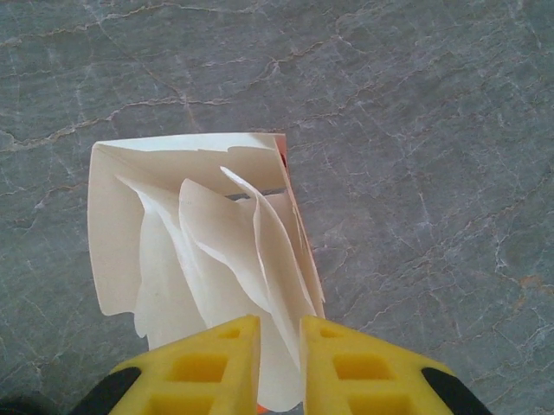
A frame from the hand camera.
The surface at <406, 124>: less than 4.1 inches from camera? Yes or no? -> no
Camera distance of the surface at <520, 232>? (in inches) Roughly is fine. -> ~10 inches
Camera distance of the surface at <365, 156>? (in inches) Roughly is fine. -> ~9 inches
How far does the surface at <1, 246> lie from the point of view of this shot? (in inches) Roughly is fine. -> ~8 inches
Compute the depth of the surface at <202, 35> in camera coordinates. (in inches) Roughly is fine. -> ~9 inches
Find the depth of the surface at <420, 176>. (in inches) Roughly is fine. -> ~9 inches
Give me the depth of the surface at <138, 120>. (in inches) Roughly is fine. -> ~9 inches
